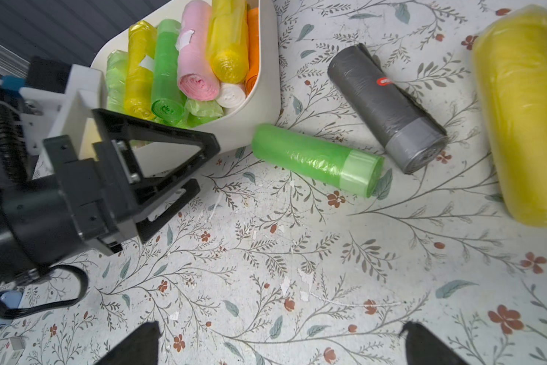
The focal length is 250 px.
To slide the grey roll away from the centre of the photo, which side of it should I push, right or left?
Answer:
left
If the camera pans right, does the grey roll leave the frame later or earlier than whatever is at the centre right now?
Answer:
later
